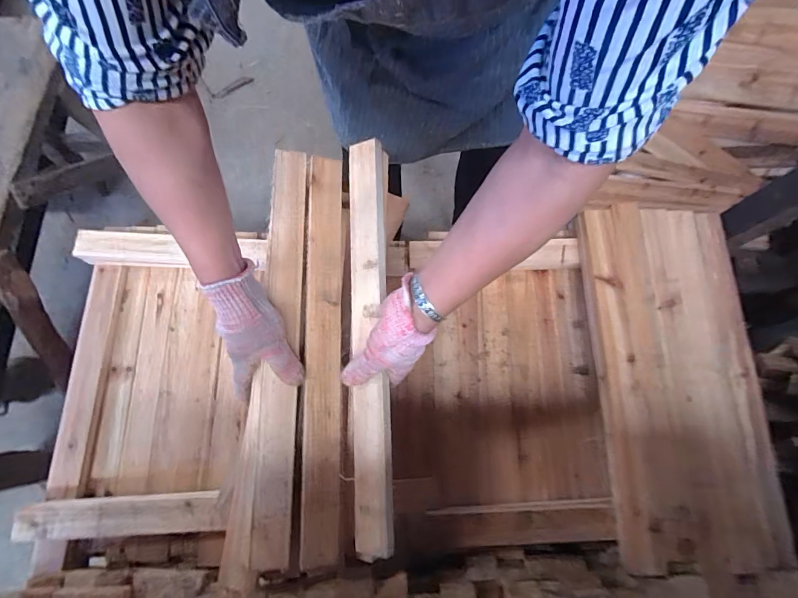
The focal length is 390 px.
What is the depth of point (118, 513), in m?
0.489
